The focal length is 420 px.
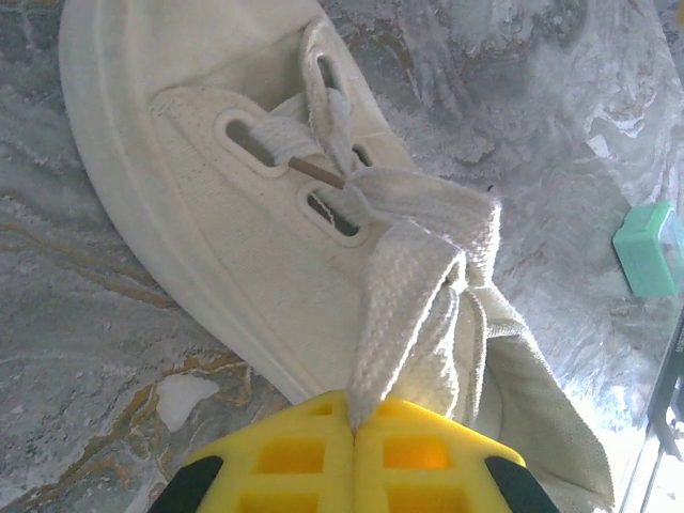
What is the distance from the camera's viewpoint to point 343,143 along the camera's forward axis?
12.7cm

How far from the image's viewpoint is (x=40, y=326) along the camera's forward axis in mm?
130

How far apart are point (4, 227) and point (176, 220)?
59mm

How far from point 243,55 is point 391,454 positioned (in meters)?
0.111

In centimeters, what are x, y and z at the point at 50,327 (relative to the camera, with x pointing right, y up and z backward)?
(-9.4, -2.2, -13.2)

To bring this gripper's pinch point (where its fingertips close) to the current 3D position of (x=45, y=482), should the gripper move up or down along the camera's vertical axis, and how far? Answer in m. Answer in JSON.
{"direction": "down", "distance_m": 0.034}

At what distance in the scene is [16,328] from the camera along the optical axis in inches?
5.00

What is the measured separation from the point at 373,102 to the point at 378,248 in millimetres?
85

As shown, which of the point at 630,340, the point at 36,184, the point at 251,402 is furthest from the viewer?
the point at 630,340

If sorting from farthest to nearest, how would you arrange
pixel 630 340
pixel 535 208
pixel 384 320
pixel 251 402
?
pixel 630 340 > pixel 535 208 > pixel 251 402 > pixel 384 320

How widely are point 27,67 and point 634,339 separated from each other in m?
0.433

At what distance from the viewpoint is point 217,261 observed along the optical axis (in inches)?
4.73

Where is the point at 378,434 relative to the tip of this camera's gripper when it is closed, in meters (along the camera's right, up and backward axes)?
(0.004, 0.005, 0.023)

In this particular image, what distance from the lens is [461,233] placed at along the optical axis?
0.353ft

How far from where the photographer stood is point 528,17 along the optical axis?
11.93 inches

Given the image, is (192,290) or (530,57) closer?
(192,290)

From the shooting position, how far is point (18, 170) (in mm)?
130

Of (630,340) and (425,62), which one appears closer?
(425,62)

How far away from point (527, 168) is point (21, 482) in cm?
30.2

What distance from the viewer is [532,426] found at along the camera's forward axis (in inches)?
5.99

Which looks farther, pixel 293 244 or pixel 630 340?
pixel 630 340

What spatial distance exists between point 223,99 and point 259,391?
0.111m

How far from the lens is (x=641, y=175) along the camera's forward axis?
0.390 m

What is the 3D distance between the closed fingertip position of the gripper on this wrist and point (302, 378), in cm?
4.4

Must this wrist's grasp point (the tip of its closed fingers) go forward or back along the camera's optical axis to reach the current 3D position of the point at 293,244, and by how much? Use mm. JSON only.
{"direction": "forward", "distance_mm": 27}

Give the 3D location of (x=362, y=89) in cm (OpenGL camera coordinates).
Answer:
(0.6, 5.9, -14.7)

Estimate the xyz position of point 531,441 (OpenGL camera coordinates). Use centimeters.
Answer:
(6.8, -6.8, -15.3)
